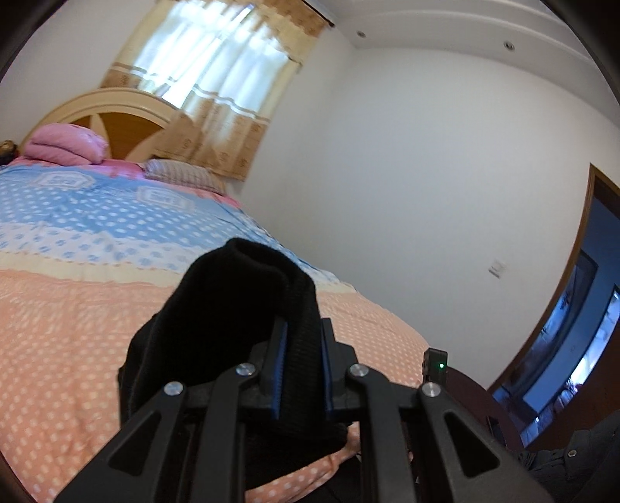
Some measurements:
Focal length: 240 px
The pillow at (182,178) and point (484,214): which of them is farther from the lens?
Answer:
The pillow at (182,178)
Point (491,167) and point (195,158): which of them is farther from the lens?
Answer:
Point (195,158)
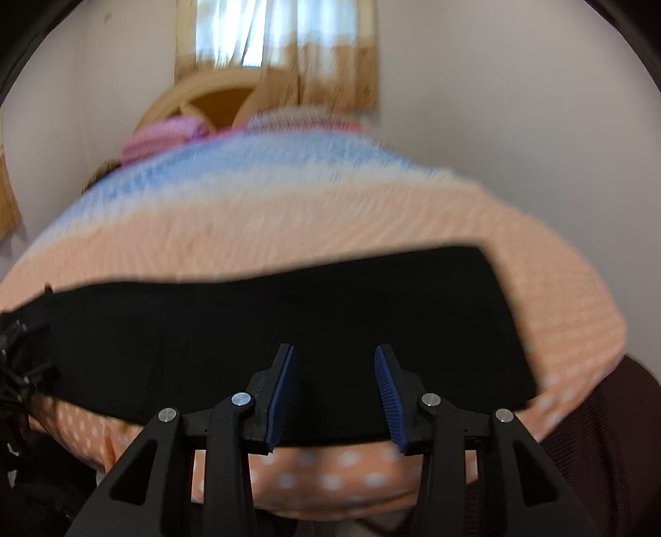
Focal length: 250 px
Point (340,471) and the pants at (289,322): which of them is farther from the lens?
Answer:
The pants at (289,322)
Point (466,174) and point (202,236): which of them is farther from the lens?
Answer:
Point (466,174)
